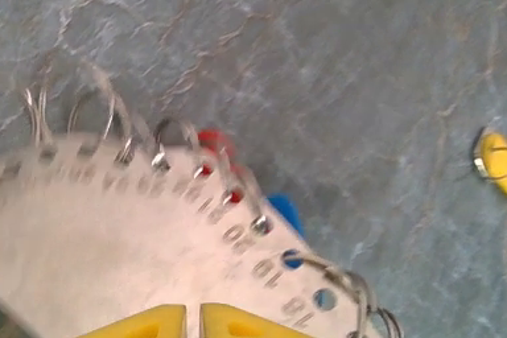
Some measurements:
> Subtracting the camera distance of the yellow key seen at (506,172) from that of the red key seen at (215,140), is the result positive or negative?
negative
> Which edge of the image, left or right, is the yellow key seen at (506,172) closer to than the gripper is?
right
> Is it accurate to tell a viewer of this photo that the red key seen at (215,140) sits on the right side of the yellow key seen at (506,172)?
no
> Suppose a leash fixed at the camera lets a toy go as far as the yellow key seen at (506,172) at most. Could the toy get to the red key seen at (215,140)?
yes
